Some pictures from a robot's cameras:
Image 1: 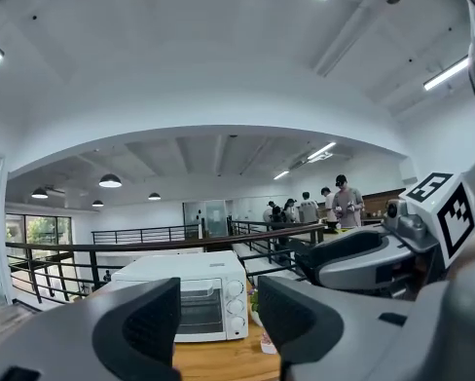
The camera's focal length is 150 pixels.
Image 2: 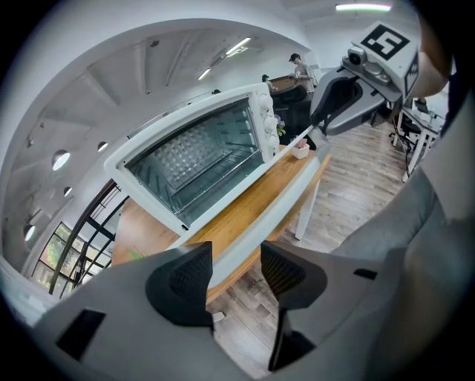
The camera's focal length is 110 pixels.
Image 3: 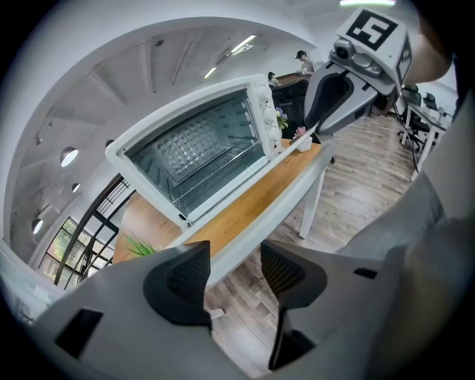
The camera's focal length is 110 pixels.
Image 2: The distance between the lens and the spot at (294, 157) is 0.4 meters.
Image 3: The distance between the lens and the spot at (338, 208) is 0.8 meters.
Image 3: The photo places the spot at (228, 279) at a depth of 0.8 meters.
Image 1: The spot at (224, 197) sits 6.0 meters from the camera.
